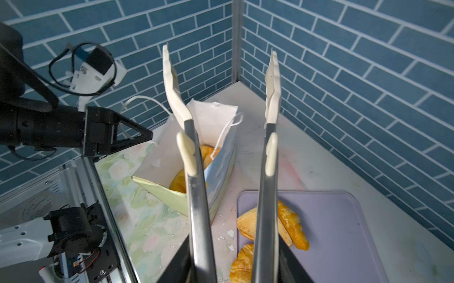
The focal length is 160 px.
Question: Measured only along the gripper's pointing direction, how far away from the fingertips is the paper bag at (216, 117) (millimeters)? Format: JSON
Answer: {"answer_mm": 316}

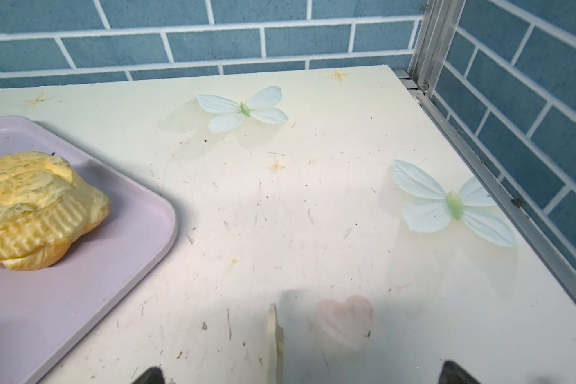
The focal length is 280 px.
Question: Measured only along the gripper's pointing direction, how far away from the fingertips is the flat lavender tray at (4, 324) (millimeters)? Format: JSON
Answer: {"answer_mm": 62}

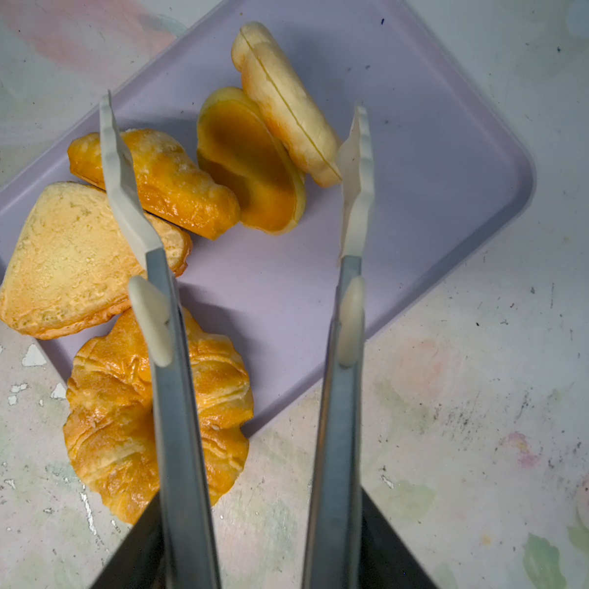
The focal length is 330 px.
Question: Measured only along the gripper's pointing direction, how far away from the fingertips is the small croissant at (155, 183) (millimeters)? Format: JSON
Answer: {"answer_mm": 150}

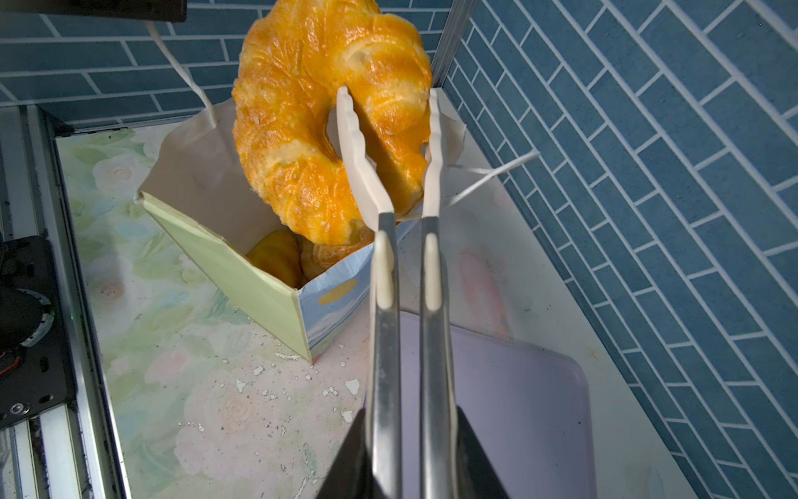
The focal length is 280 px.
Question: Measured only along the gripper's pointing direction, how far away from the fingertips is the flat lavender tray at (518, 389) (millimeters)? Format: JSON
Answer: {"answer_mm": 263}

